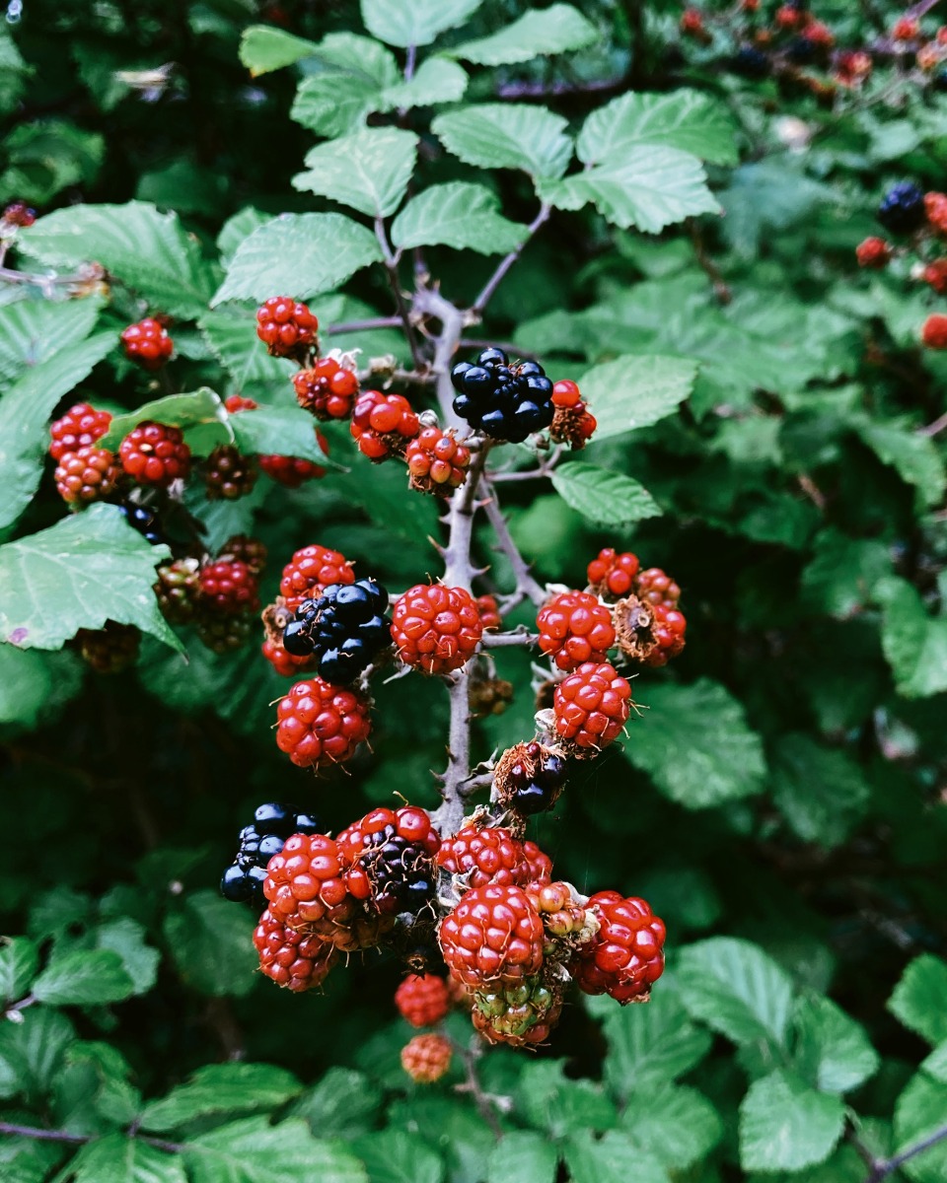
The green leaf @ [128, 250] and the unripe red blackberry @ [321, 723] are 0.12 metres apart.
